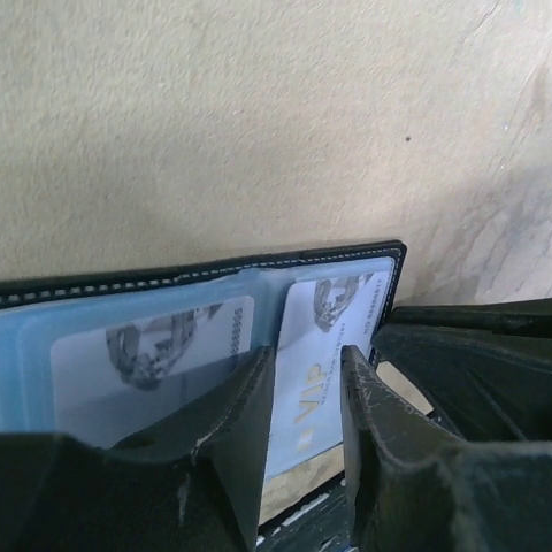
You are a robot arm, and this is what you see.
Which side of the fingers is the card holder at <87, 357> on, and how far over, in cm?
5.1 centimeters to the left
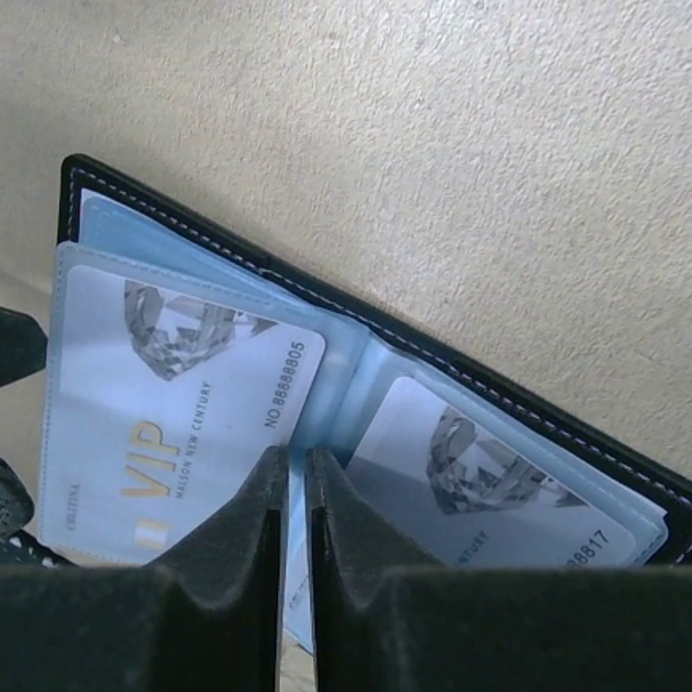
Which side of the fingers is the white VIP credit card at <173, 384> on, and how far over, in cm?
2.8 centimeters to the left
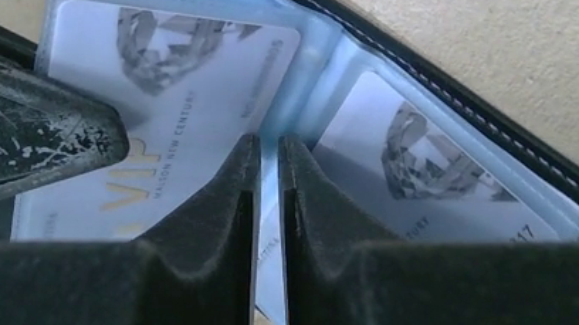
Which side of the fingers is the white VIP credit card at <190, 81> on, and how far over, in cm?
1.9 centimeters to the left
